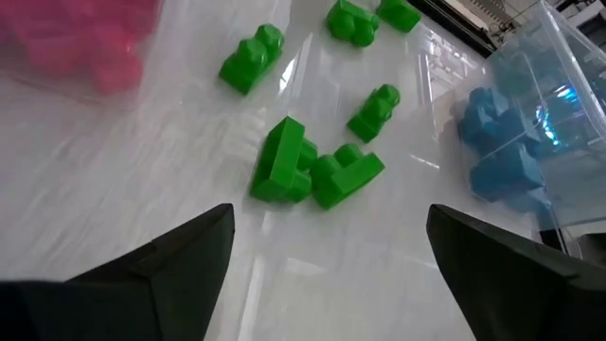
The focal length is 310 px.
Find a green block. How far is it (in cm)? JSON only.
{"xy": [249, 64], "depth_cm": 25.9}
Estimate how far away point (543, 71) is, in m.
0.346
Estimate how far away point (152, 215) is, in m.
0.196
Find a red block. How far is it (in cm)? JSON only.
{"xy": [118, 74], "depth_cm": 21.4}
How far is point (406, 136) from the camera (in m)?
0.372
